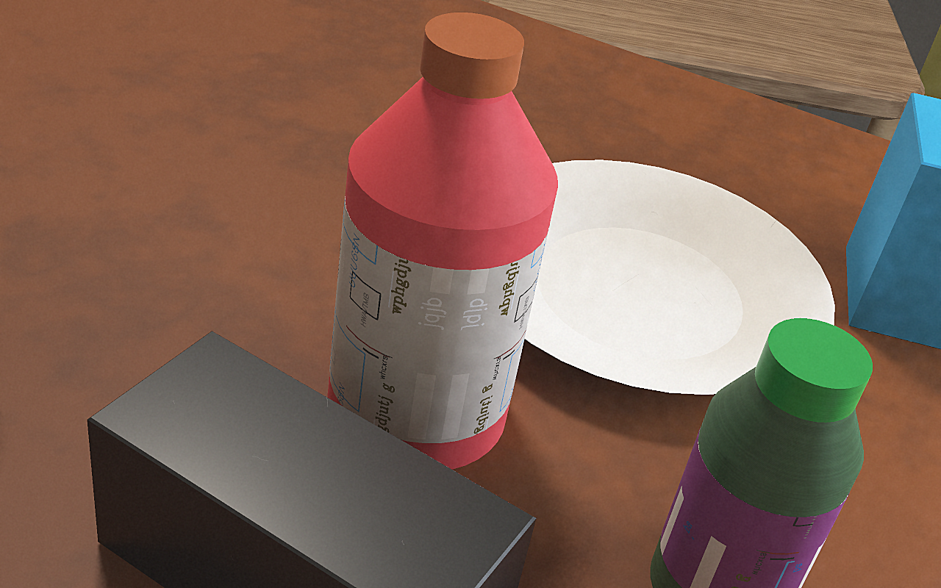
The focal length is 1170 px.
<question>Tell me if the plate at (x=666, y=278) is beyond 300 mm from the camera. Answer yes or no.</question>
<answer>yes</answer>
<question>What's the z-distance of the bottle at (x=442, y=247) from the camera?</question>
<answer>approximately 356 mm</answer>
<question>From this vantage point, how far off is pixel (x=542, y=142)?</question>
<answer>approximately 610 mm</answer>
